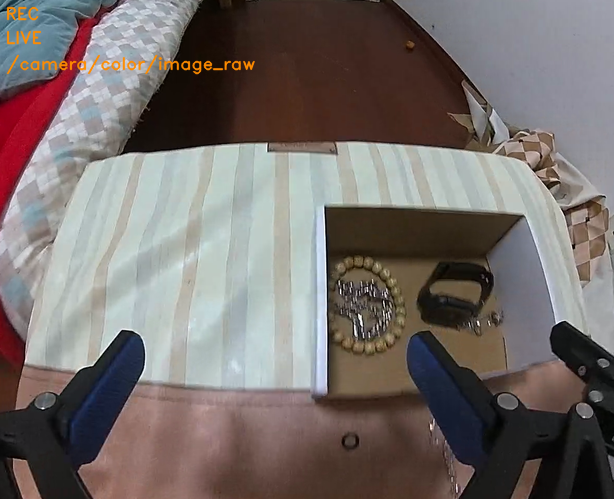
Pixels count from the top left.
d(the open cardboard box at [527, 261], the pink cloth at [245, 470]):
0.26 meters
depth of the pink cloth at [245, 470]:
0.18 meters
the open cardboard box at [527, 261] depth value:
0.21 meters
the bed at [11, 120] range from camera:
0.27 meters
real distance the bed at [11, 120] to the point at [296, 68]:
1.11 meters
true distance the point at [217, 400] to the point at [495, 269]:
0.26 meters
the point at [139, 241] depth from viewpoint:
0.26 meters
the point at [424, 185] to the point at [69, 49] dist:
0.61 meters
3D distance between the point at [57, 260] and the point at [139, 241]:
0.09 meters
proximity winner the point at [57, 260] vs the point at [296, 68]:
The point at [57, 260]
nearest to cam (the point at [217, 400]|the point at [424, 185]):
The point at [217, 400]
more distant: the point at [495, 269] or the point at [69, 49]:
The point at [69, 49]
